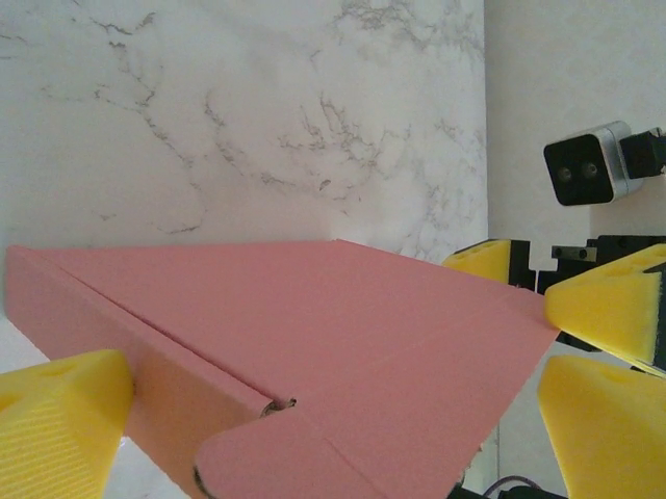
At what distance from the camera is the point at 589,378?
0.077 meters

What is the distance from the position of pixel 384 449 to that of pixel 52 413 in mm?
58

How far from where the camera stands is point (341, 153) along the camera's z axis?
1.028 ft

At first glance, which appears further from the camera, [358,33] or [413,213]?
[413,213]

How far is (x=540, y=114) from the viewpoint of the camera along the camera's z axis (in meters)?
0.618

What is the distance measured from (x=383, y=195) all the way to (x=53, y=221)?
263 mm

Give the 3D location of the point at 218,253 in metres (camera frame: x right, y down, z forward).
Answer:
(-0.052, 0.002, 0.187)

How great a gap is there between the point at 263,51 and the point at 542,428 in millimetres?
764

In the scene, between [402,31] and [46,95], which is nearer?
[46,95]

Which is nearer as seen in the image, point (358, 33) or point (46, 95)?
point (46, 95)

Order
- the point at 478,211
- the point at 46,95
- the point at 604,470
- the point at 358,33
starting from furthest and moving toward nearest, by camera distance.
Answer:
the point at 478,211
the point at 358,33
the point at 46,95
the point at 604,470

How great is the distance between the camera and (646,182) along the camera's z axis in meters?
0.218

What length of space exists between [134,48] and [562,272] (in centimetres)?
27.7

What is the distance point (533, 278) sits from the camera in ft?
0.926

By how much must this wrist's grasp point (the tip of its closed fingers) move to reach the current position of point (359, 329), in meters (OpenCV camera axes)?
(0.007, -0.006, 0.026)

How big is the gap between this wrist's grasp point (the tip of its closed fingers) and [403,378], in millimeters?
16

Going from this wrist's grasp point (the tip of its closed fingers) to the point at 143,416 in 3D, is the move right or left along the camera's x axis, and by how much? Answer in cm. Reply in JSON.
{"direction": "left", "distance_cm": 4.6}

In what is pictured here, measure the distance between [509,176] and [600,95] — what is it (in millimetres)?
162

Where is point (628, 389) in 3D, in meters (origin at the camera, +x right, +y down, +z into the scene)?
(0.054, 0.026, 0.073)

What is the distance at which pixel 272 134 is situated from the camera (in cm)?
25.2

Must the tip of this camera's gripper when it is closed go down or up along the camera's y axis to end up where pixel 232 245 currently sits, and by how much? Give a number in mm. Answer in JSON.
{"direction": "up", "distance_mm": 31}

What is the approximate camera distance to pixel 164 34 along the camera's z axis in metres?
0.192

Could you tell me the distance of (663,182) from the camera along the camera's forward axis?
213 millimetres

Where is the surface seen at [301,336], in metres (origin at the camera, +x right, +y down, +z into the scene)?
(-0.008, 0.023, 0.108)

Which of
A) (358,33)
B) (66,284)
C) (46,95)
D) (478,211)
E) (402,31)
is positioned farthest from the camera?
(478,211)

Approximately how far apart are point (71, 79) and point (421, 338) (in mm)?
166

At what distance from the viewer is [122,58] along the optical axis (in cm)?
17.7
